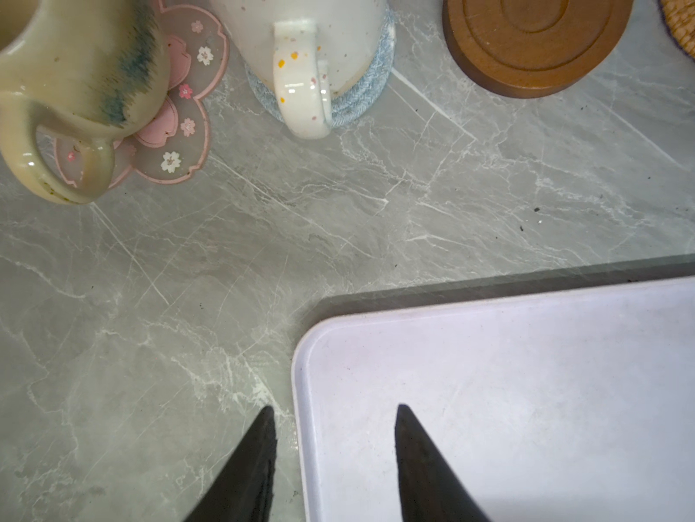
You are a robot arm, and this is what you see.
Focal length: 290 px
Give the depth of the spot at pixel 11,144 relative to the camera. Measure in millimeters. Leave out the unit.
127
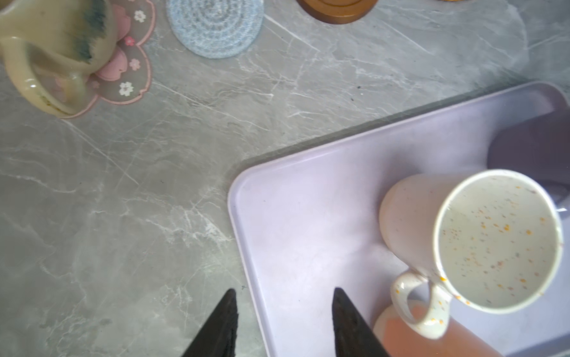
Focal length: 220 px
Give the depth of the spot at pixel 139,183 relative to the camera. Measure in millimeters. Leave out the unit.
232
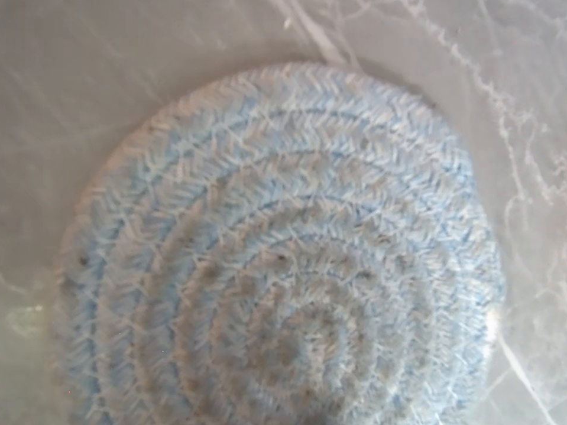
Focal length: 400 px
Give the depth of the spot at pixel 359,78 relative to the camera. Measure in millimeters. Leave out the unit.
85
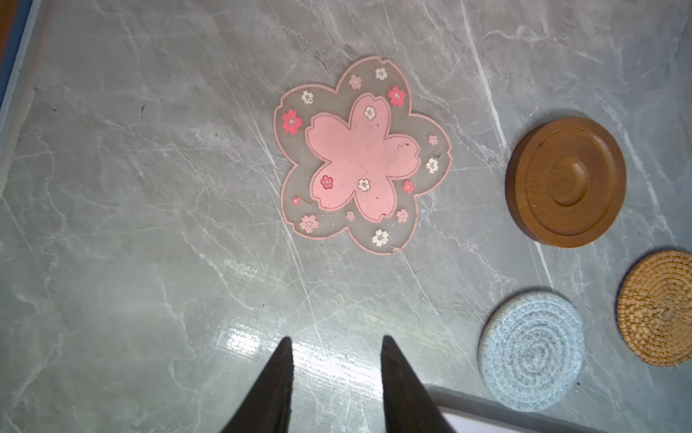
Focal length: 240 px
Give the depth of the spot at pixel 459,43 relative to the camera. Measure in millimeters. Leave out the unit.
212
